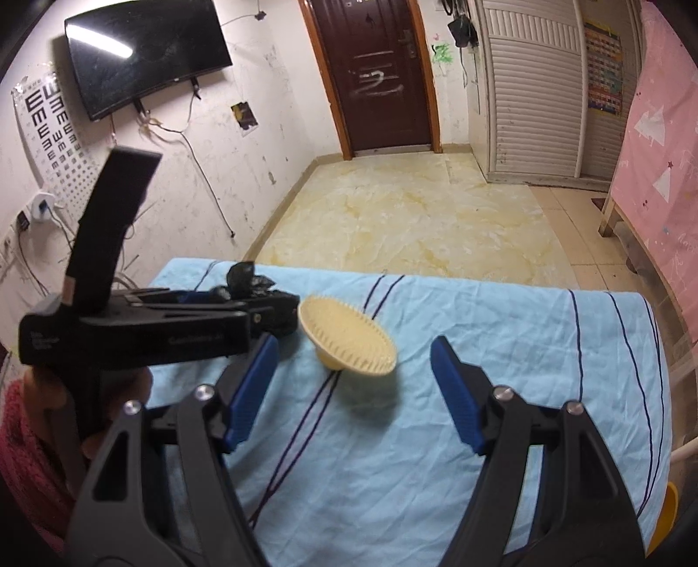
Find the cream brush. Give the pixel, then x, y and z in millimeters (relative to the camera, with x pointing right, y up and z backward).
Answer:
(349, 334), at (-2, -37, -164)

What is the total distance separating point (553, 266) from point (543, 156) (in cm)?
88.9

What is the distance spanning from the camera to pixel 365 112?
80.61 inches

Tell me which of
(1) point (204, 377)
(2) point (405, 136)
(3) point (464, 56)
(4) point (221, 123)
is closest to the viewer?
(1) point (204, 377)

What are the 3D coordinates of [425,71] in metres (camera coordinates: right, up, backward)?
(0.575, 1.614, -1.621)

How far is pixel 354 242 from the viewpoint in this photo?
149.2 centimetres

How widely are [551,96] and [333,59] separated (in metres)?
1.702

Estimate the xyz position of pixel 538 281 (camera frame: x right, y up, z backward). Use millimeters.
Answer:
(850, -30, -1027)

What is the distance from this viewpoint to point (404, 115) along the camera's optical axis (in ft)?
6.563

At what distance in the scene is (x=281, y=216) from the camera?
6.167 ft

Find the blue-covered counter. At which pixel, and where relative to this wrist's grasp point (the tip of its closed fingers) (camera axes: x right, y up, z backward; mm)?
(524, 349), offset (112, -13, -18)

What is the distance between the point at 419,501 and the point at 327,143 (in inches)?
102.27

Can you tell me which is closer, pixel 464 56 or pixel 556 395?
pixel 556 395

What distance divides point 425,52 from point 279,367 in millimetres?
2309

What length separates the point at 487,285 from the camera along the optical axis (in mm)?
188

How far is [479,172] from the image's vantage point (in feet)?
5.786

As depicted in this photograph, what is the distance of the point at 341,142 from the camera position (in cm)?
224.4

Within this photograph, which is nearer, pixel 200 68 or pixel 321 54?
pixel 200 68

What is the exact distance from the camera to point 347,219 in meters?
1.669
